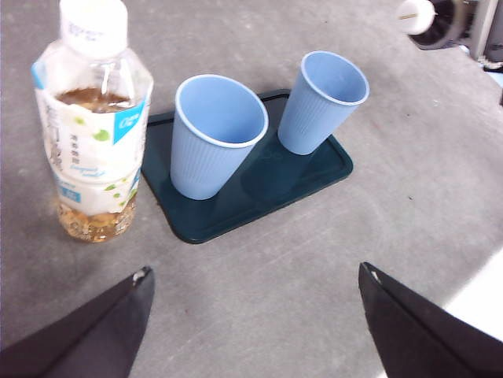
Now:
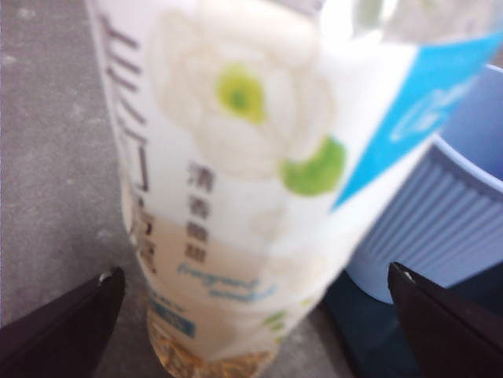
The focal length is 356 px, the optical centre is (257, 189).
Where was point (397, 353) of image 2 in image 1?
[196, 222]
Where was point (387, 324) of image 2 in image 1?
[193, 209]
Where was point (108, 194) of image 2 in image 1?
[22, 144]
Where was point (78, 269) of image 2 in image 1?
[10, 188]
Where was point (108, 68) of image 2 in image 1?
[51, 112]
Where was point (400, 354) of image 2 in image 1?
[197, 222]
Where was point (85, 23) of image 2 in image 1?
out of view
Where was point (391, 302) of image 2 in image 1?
[196, 199]
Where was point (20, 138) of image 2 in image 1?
out of view
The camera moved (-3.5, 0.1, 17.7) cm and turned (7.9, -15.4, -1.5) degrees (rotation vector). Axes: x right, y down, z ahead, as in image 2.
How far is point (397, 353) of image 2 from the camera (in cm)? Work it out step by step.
Same point in image 1: (196, 222)
Lens distortion: small
With the camera's turn undone = (196, 222) rotated by (-7.9, 15.4, 1.5) degrees = (291, 272)
Shift in x = 291 - 397 = -106 px
Pixels from centre = 291 - 257 = 34 px
Depth = (focal length · move right - pixels from centre · move ahead) / shift = (356 · (-3.5) - 34 · 17.7) / (-106) = (-1246 - 601.8) / (-106) = -1847.8 / (-106) = 17.4 cm
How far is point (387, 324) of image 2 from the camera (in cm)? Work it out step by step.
Same point in image 1: (193, 209)
Lens distortion: small
With the camera's turn undone = (193, 209) rotated by (-7.9, 15.4, 1.5) degrees = (288, 258)
Shift in x = 288 - 387 = -99 px
Pixels from centre = 288 - 257 = 31 px
Depth = (focal length · move right - pixels from centre · move ahead) / shift = (356 · (-3.5) - 31 · 17.7) / (-99) = (-1246 - 548.7) / (-99) = -1794.7 / (-99) = 18.1 cm
